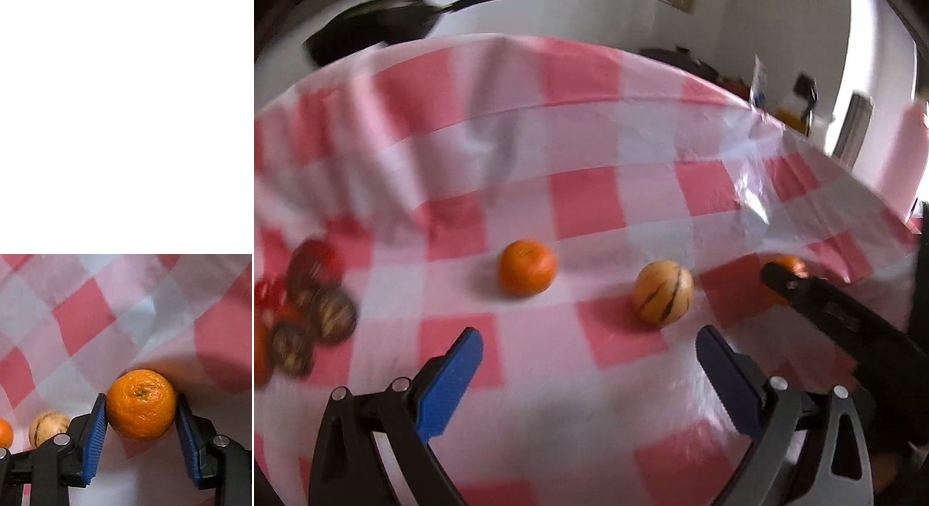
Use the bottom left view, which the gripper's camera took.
[request] Planning a pinch grasp on the orange mandarin seen at <141, 404>: how wide is it?
[reply] Maybe 1.4 inches.
